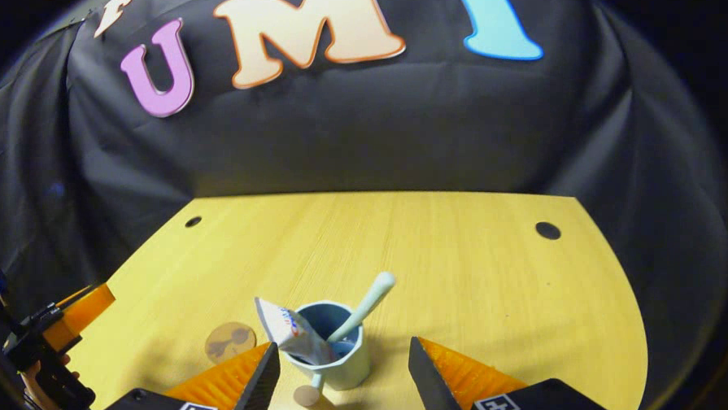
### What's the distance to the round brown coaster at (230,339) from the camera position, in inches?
11.1 inches

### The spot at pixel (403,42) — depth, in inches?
16.9 inches

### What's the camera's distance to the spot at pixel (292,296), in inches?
14.0 inches

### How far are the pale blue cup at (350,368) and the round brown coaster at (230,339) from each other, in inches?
8.2 inches

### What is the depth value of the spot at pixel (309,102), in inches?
20.5 inches

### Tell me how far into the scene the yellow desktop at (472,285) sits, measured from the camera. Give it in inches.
12.9 inches

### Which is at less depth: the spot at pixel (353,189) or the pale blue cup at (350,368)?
the pale blue cup at (350,368)

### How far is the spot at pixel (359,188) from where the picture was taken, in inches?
24.7 inches

